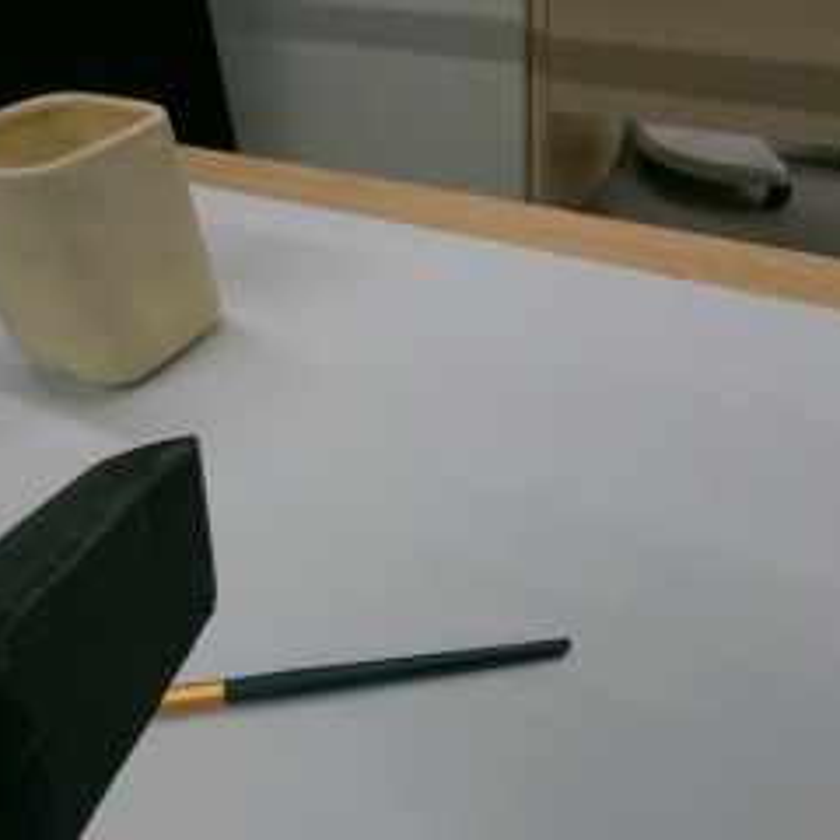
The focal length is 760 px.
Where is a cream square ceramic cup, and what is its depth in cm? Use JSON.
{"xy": [54, 176], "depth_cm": 28.7}
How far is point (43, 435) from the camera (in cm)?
33.3
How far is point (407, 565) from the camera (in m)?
0.27
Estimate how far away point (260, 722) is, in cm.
22.7
